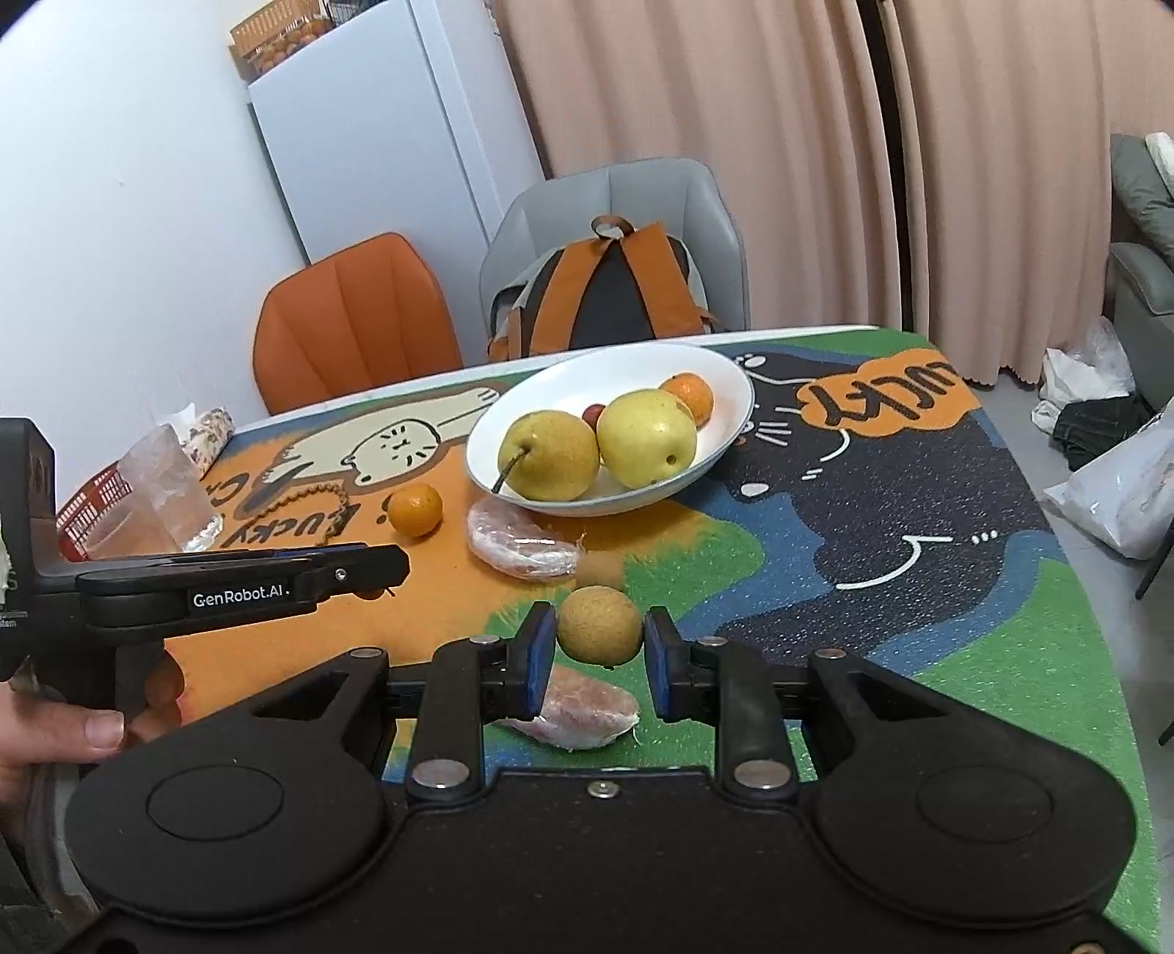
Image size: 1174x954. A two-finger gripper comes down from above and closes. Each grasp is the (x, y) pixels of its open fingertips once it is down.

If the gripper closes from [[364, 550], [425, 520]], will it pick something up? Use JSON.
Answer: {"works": false, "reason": "finger_hits_object"}

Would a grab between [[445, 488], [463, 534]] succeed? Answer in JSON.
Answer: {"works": false, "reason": "slips"}

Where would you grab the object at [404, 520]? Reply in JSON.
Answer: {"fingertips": [[393, 545], [452, 501]]}

